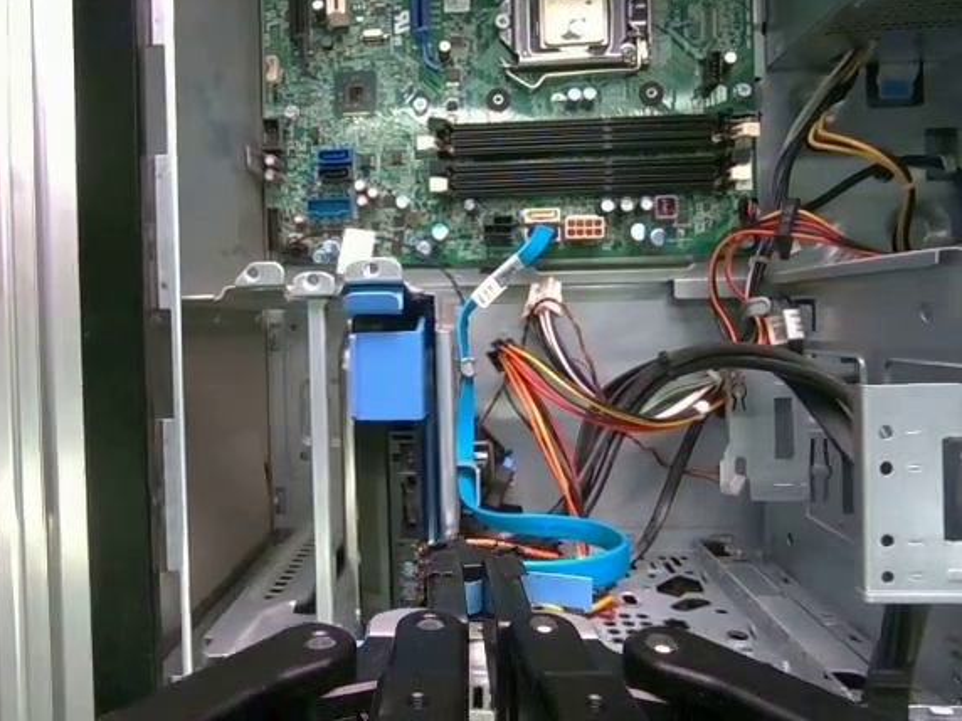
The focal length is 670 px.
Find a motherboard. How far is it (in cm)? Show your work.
Location: (481, 78)
Endpoints: (264, 89), (755, 89)
Size in the image = 755 - 264 = 491 px
Actual size ~ 24.7 cm
Depth = focal length * actual size / size in the image = 670 * 24.7 / 491 = 33.7 cm
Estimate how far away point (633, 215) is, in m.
0.33
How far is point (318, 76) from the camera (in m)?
0.34
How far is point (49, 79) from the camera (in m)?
0.38
